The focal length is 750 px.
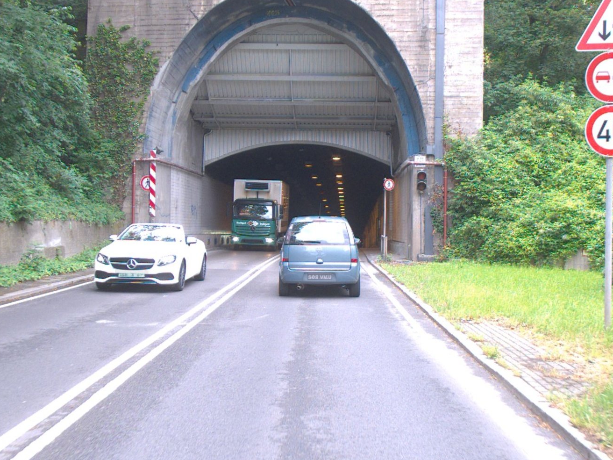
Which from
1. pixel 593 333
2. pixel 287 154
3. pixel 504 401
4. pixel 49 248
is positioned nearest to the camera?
pixel 504 401

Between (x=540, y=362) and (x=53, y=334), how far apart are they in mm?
6201

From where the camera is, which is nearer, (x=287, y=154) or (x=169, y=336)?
(x=169, y=336)

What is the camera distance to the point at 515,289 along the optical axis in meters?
15.0

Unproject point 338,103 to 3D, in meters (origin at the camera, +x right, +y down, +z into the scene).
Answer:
(1.51, -5.63, 34.99)

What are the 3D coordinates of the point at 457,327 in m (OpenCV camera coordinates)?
(2.08, 1.28, 10.48)

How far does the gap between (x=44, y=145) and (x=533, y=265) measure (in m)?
16.6

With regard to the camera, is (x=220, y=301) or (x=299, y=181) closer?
(x=220, y=301)

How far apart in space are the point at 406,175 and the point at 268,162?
14.2m

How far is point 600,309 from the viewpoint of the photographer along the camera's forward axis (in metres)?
12.0

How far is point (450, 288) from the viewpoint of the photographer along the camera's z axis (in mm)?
15375

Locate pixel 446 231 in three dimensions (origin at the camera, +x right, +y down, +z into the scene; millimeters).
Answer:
(5235, 41, 28255)

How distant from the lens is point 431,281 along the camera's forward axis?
1745 centimetres

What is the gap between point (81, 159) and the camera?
28876 mm

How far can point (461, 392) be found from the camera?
6.84 m

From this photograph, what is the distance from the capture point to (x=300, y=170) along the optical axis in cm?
5570

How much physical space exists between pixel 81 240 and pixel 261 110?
563 inches

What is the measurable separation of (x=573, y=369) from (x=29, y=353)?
5.90m

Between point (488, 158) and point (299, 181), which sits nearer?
point (488, 158)

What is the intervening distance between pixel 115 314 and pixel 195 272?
5415mm

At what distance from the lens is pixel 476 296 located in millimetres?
13818

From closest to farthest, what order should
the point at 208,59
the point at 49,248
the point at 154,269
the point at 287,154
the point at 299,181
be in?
the point at 154,269
the point at 49,248
the point at 208,59
the point at 287,154
the point at 299,181

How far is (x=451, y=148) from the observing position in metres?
28.4
